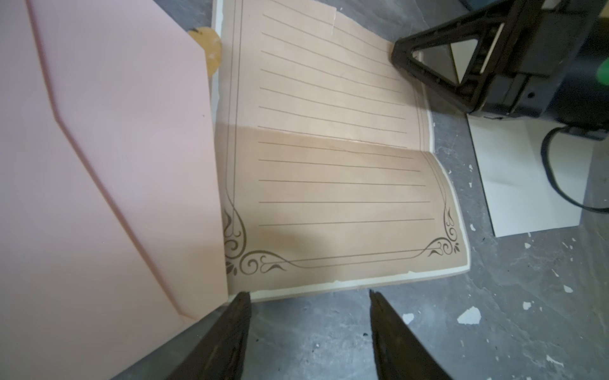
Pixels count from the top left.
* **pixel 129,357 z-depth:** 0.09m
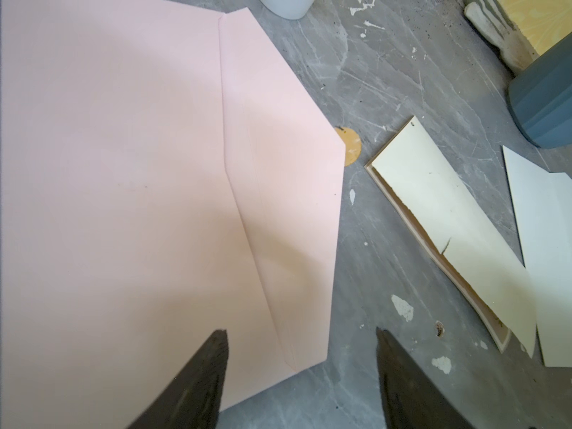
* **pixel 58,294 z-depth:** 0.10m
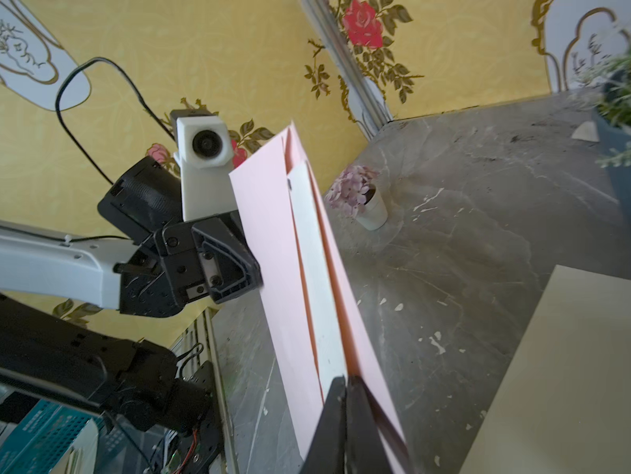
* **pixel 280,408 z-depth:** 0.37m
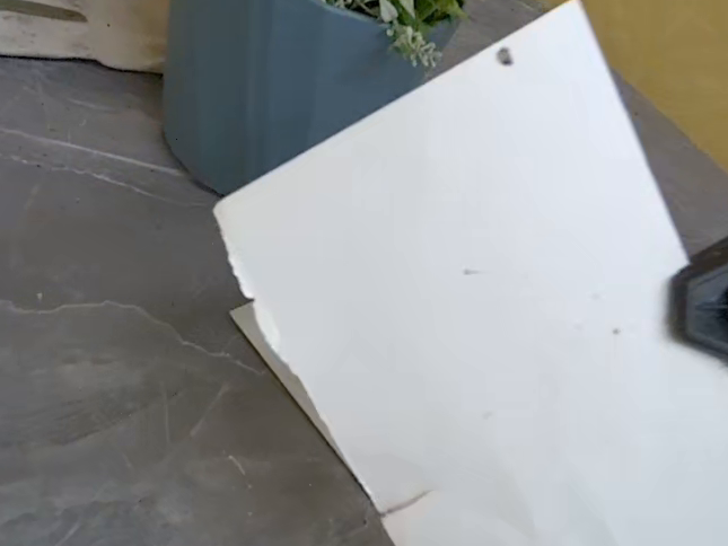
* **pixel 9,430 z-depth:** 0.26m
